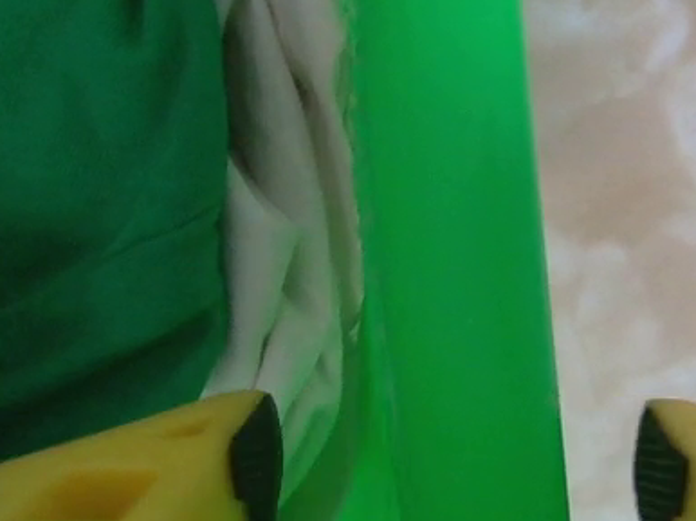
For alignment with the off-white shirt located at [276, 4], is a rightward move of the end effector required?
no

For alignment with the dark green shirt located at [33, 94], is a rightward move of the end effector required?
no

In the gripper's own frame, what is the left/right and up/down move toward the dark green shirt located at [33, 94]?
left: 64 millimeters, then up: 36 millimeters

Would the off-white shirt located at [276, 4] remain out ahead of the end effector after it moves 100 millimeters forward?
no

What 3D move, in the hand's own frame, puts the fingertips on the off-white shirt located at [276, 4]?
left: 33 millimeters, then up: 43 millimeters, then forward: 60 millimeters

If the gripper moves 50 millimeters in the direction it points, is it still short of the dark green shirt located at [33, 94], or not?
no

